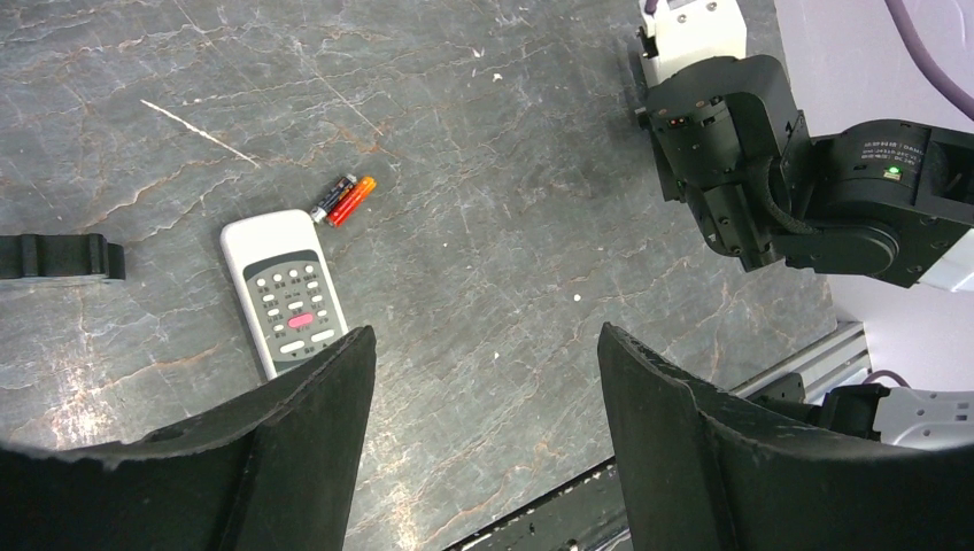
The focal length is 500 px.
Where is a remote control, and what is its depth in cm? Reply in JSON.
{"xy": [272, 247], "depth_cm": 29.9}
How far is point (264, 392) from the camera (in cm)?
9.7
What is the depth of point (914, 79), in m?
0.624
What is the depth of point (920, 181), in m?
0.246
